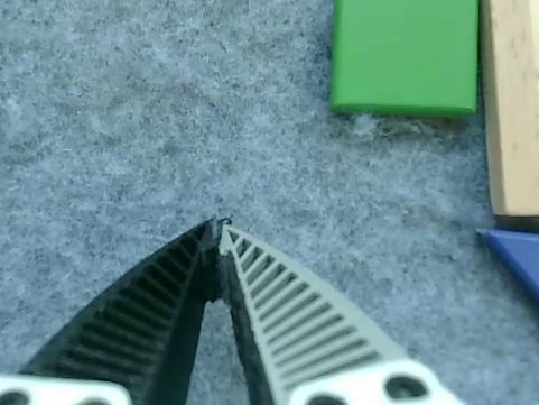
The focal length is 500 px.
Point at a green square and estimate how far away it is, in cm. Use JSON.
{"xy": [405, 58], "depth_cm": 12.3}
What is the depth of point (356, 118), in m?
0.131
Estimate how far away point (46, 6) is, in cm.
14.0
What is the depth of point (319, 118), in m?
0.132
